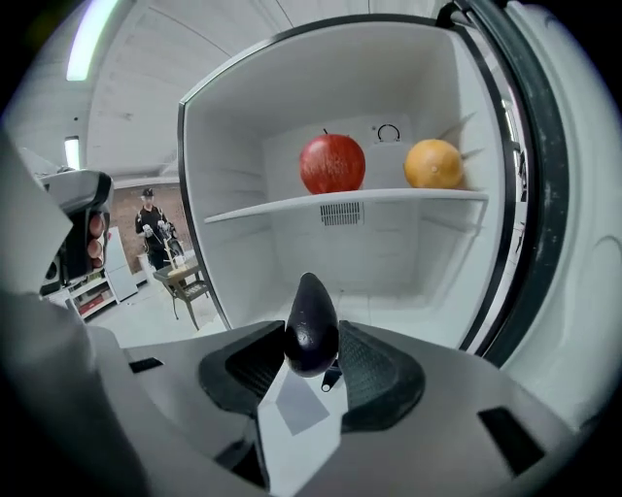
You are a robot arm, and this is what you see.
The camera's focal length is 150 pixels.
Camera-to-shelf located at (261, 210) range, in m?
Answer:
Maybe 0.16 m.
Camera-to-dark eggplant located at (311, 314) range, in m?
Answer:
Maybe 0.11 m.
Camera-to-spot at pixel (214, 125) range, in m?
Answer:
Maybe 0.18 m.
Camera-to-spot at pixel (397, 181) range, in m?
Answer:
Maybe 0.26 m.
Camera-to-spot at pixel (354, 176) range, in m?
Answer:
Maybe 0.14 m.
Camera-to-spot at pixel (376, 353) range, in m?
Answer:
Maybe 0.06 m.
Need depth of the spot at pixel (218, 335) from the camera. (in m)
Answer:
Approximately 0.07 m.
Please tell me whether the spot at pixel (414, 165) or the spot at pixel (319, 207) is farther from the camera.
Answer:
The more distant is the spot at pixel (319, 207).
